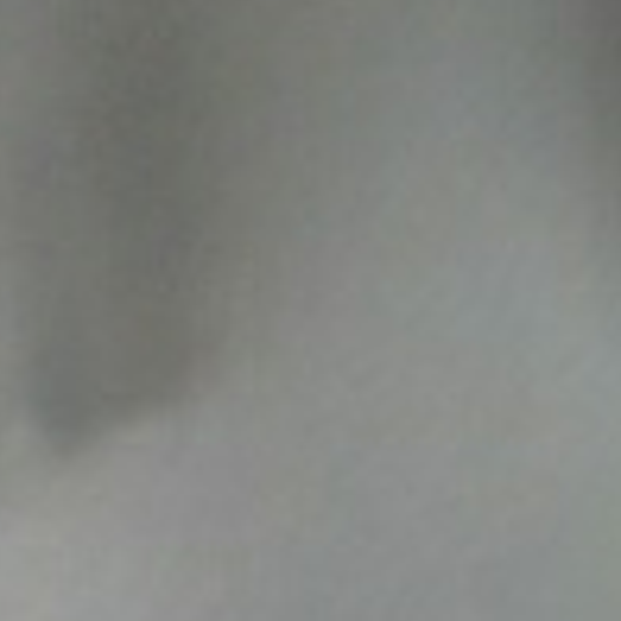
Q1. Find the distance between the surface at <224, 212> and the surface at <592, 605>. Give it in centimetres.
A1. I'd say 4.5 centimetres.

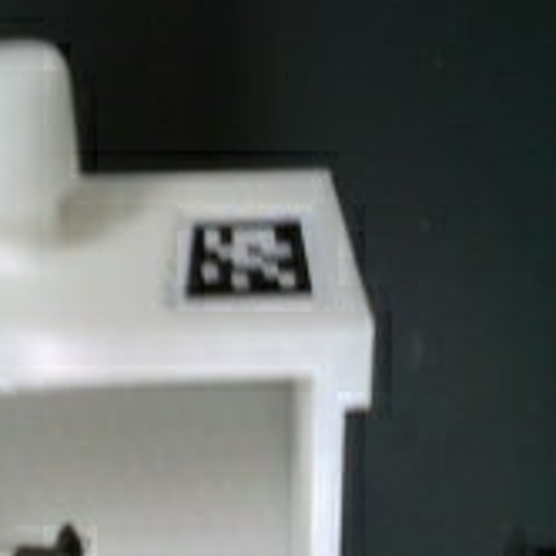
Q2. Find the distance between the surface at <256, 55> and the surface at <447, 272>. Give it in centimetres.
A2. I'd say 7.4 centimetres.

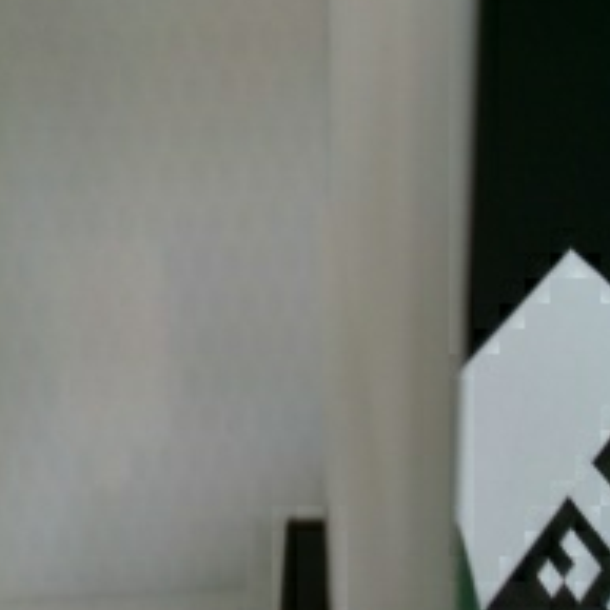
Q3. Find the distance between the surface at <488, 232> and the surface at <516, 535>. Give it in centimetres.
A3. I'd say 11.0 centimetres.

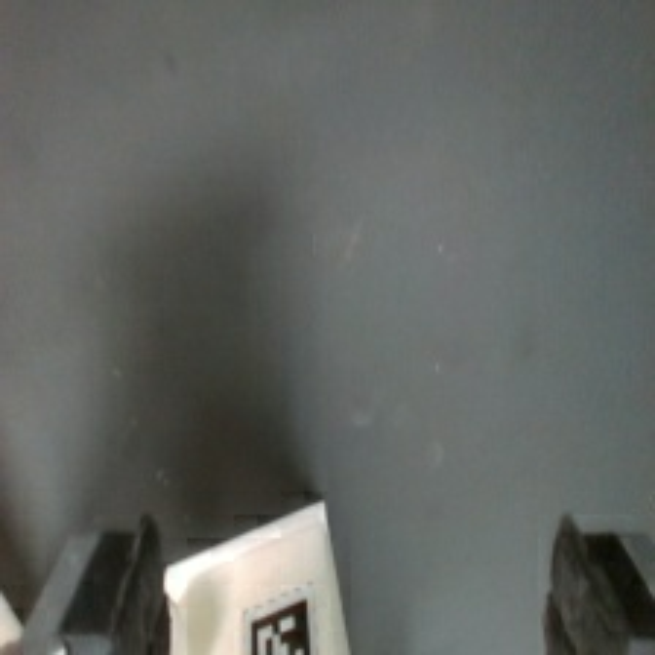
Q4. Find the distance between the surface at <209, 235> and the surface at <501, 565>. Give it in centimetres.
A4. I'd say 15.6 centimetres.

